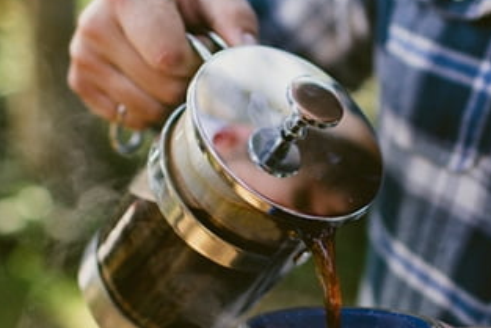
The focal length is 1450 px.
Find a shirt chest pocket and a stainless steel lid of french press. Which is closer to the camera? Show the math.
Shirt chest pocket: at (457, 46), depth ≈ 86.0 cm
Stainless steel lid of french press: at (283, 135), depth ≈ 65.4 cm
Depths: 65.4 < 86.0
Closer: stainless steel lid of french press
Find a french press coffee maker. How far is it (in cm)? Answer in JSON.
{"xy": [226, 201], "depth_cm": 67.5}
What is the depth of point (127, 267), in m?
0.736
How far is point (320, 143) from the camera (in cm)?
66.9
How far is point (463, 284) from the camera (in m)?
0.849
